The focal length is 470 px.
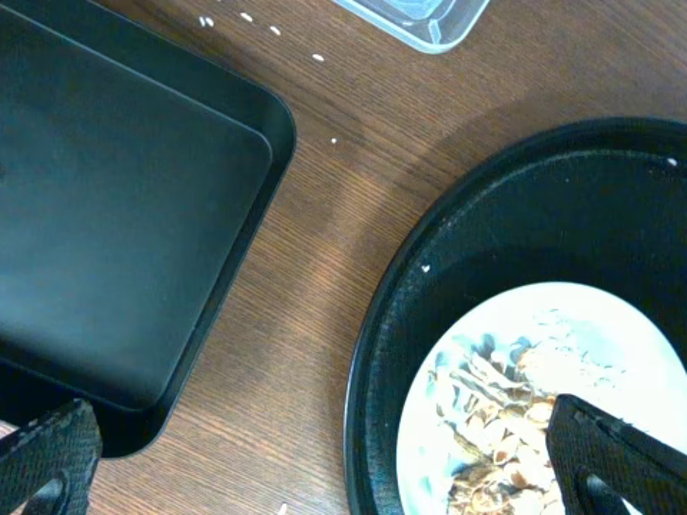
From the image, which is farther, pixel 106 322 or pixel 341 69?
pixel 341 69

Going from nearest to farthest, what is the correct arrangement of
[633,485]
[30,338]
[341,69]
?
[633,485] → [30,338] → [341,69]

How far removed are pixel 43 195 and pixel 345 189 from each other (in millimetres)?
162

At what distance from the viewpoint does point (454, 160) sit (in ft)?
0.929

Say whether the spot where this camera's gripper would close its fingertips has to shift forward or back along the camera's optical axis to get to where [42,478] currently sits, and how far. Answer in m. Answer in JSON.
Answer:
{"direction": "back", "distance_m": 0.020}

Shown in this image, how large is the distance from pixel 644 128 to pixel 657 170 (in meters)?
0.035

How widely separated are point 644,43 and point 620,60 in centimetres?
2.3

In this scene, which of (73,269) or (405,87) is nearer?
(73,269)

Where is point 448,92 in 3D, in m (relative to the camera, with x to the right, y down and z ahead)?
(0.064, -0.100, 0.284)

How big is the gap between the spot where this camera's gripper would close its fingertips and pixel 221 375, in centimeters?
17.3

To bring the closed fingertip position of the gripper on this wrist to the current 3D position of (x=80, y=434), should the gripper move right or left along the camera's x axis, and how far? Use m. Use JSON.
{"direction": "left", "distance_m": 0.046}

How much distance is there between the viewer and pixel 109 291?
242 mm

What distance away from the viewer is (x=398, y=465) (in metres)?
0.249

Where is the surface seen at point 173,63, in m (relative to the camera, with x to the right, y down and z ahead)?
(-0.086, -0.098, 0.232)

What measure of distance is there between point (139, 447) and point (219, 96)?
178 millimetres

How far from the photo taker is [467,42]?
28.8 cm

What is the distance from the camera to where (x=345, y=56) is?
0.895 ft

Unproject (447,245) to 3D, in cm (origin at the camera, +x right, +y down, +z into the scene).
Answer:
(6.1, -0.7, 27.7)

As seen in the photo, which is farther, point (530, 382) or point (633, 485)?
point (530, 382)

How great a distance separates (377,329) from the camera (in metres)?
0.257

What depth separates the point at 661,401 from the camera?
288mm

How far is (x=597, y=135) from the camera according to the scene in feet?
0.944

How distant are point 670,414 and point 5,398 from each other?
366 millimetres

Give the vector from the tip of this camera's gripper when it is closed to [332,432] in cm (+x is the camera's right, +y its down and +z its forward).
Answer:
(-0.2, 6.6, 16.9)

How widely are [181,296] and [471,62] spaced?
22.2 cm

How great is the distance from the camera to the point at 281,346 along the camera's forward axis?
26.0 cm

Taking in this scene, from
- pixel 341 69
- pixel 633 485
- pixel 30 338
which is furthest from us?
pixel 341 69
